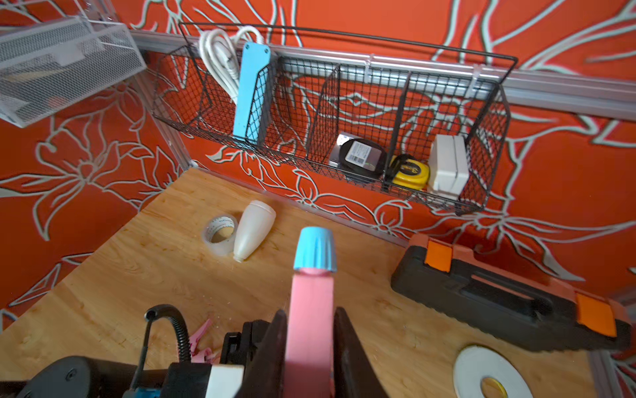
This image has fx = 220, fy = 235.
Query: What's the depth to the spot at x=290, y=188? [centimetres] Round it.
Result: Around 69 centimetres
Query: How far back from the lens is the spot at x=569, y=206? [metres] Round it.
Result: Around 0.38 metres
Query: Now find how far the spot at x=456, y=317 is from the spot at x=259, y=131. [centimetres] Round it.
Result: Around 51 centimetres
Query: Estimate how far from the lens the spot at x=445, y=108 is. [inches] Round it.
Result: Around 14 inches
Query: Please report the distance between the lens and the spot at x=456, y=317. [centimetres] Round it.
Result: Around 45 centimetres
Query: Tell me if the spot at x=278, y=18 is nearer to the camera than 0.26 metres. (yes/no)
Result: No
